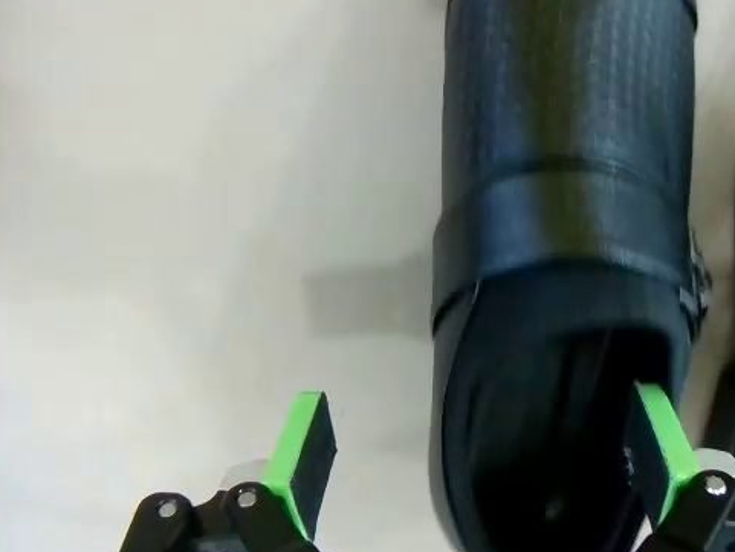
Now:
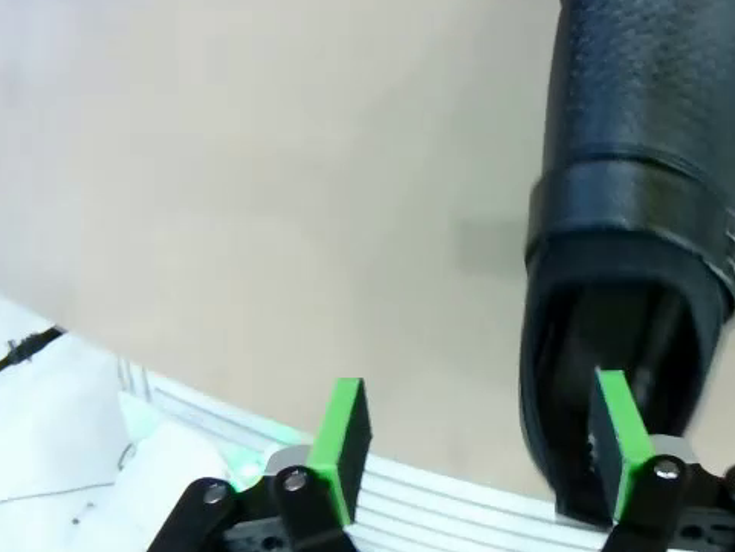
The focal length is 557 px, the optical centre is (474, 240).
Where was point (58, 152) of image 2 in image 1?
out of view
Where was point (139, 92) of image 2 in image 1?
out of view
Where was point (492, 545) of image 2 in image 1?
out of view
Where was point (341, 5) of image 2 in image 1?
out of view
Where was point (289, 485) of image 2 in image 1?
on the gripper
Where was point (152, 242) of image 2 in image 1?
out of view
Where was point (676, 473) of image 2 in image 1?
on the gripper
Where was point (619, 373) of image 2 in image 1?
on the gripper
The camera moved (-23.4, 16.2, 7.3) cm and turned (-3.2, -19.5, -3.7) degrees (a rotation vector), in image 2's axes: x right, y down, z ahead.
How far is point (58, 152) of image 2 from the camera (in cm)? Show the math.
Match in image 1: out of view, so can't triangulate
Depth ≈ 32.3 cm
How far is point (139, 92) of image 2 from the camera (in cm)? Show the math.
Match in image 1: out of view, so can't triangulate
Depth ≈ 28.6 cm
